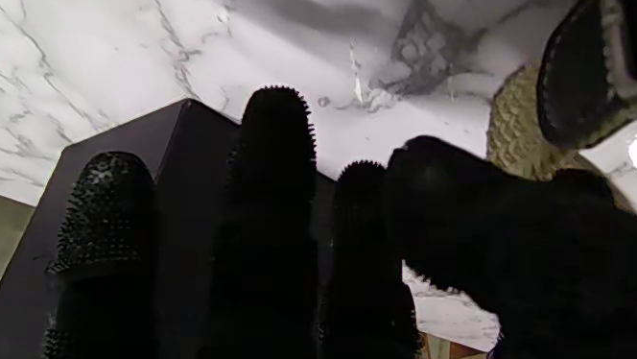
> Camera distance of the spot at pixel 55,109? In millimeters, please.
266
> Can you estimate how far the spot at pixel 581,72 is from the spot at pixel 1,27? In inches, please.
7.9
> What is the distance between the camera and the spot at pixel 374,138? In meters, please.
0.214
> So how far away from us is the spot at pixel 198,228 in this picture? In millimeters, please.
215
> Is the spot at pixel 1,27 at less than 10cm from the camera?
no
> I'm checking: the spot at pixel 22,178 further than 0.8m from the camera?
no
